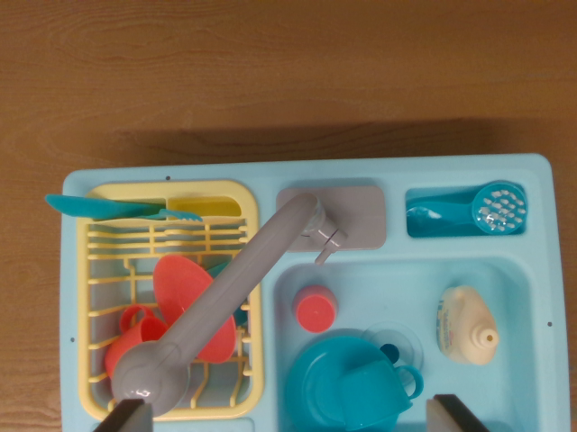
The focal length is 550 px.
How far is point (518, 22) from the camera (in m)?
0.54
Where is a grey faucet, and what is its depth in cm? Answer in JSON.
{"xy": [221, 297], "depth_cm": 25.5}
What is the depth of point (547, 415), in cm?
42.0
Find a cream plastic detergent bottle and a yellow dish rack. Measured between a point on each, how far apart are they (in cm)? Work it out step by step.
Cream plastic detergent bottle: pixel (466, 324), depth ≈ 40.7 cm
Yellow dish rack: pixel (101, 297), depth ≈ 44.5 cm
Offset across the image ≈ 28.2 cm
Depth offset = 44.5 - 40.7 = 3.8 cm
Total distance = sqrt(offset across the image^2 + depth offset^2) = sqrt(28.2^2 + 3.8^2) = 28.5 cm
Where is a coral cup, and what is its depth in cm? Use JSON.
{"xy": [316, 309], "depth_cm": 43.3}
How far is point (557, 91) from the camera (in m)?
0.53
